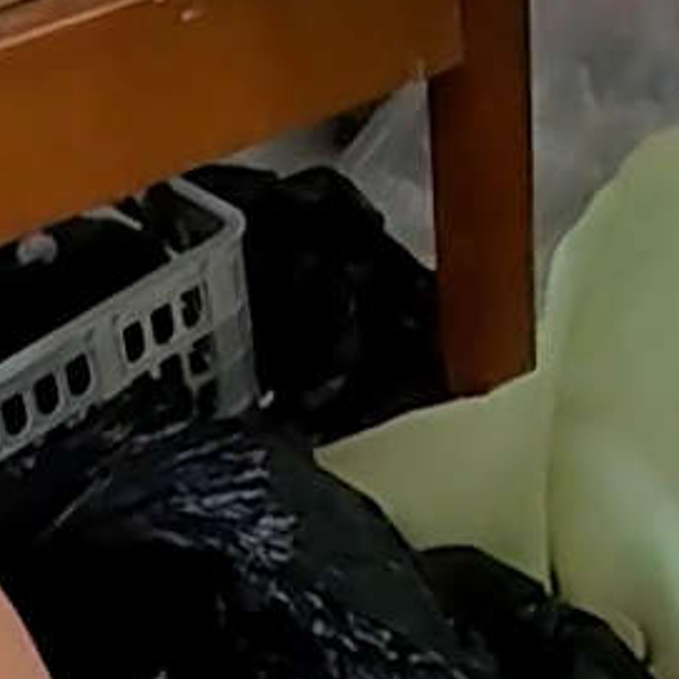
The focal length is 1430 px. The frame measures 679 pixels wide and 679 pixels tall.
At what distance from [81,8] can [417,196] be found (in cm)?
74.3

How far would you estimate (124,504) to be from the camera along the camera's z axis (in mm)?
736

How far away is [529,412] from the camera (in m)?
0.865

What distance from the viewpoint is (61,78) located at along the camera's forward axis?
59.7 cm

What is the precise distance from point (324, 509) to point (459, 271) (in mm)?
209

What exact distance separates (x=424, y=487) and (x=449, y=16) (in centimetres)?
30.4

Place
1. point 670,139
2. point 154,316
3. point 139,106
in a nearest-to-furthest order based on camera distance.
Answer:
point 139,106 → point 154,316 → point 670,139

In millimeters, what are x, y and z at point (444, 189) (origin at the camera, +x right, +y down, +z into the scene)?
(60, -86, 817)

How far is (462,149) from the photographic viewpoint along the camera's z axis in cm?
79.5

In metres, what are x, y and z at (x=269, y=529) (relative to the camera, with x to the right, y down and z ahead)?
(-0.034, 0.090, 0.687)

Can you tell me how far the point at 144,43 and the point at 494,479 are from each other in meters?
0.384

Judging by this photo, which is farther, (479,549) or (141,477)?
(479,549)

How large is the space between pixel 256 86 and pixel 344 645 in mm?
265

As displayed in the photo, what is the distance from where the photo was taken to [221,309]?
998mm

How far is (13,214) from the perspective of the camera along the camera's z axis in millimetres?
621

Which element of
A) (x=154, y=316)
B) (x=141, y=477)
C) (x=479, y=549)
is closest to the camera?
(x=141, y=477)

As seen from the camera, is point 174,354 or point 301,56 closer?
point 301,56

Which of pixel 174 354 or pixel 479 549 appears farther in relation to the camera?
pixel 174 354

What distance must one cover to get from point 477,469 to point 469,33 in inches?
10.68

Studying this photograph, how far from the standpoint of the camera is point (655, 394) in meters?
1.278

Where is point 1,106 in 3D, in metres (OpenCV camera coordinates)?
(-0.142, -0.098, 0.587)

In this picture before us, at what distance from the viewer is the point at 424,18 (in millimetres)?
704

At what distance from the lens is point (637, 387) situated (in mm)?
1282
